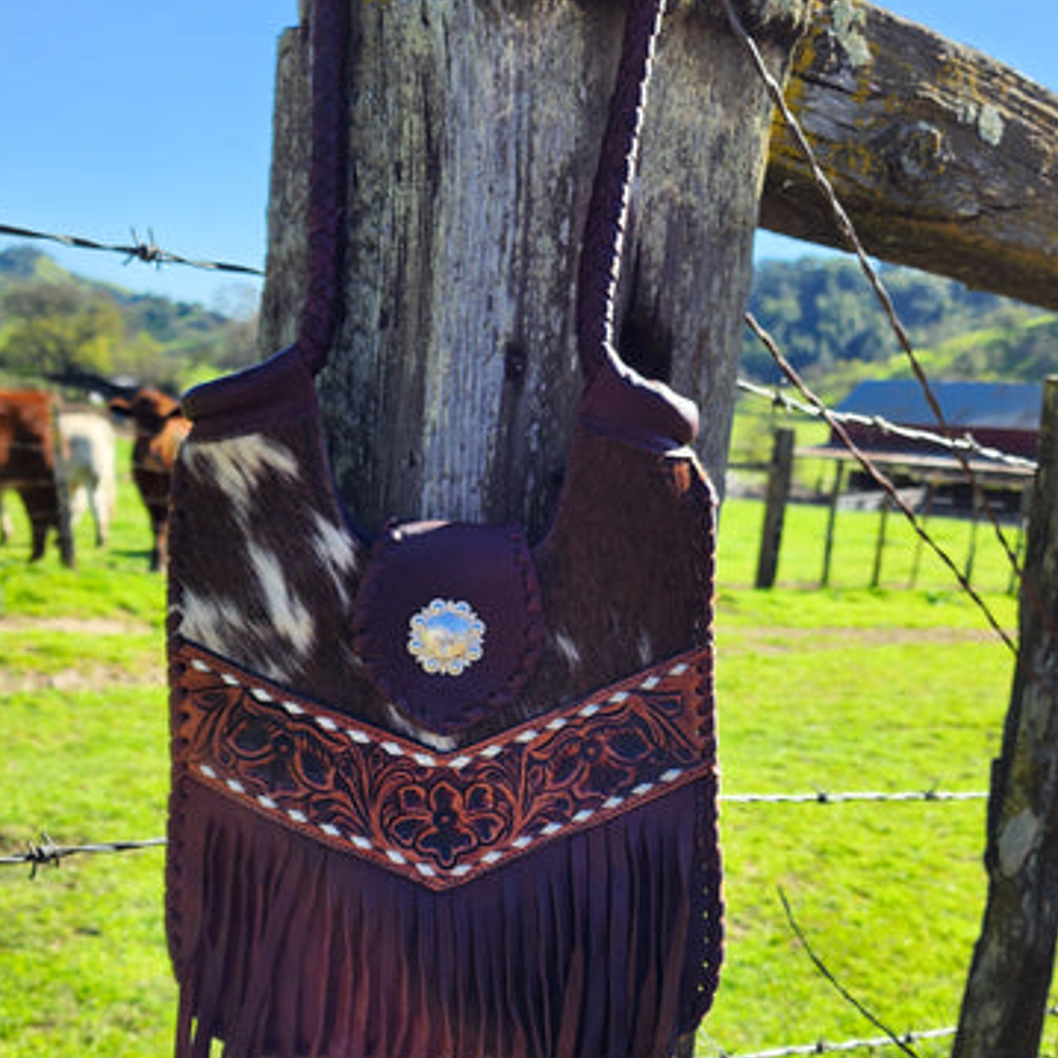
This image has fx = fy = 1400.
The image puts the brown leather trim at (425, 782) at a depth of 676 millimetres.
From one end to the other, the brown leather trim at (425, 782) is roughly 261 millimetres.
